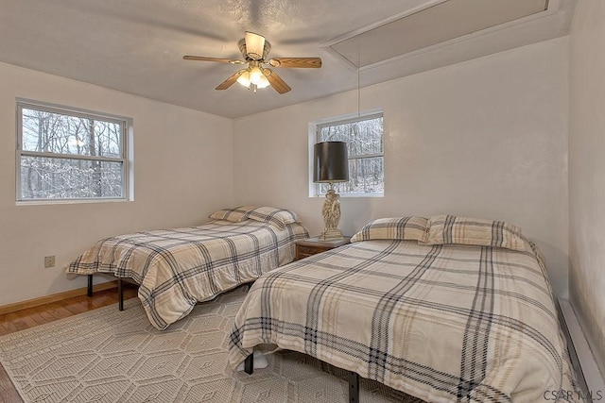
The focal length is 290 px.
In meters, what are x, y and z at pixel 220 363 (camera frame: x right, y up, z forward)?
(-0.50, -0.99, 1.78)

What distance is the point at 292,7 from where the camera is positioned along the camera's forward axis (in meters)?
1.86

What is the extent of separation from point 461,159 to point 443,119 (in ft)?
1.43

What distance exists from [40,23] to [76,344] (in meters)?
2.25

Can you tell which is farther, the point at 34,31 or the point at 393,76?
the point at 393,76

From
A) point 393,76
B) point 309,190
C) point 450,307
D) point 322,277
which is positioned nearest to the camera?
point 450,307

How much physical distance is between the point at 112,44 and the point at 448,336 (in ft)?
9.62

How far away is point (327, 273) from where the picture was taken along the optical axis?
160cm

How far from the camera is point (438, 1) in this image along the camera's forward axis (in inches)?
72.0

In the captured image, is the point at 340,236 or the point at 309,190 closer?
the point at 340,236

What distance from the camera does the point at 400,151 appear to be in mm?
3088

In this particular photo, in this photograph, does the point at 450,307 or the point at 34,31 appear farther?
the point at 34,31

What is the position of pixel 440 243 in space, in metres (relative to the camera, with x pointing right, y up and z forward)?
(1.07, -0.32, 2.26)

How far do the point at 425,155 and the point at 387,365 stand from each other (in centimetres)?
228

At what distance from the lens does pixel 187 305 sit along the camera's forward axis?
2.27 m

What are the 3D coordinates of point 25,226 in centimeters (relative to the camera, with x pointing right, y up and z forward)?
(-257, -23, 270)

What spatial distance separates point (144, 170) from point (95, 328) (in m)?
1.89

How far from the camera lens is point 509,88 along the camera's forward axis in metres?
2.50

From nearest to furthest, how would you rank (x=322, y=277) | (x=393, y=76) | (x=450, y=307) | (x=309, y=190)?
(x=450, y=307)
(x=322, y=277)
(x=393, y=76)
(x=309, y=190)

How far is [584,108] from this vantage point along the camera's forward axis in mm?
1745

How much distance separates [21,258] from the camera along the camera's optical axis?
2684mm

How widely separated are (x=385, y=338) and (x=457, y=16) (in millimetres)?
2158

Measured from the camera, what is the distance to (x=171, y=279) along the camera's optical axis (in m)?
2.22
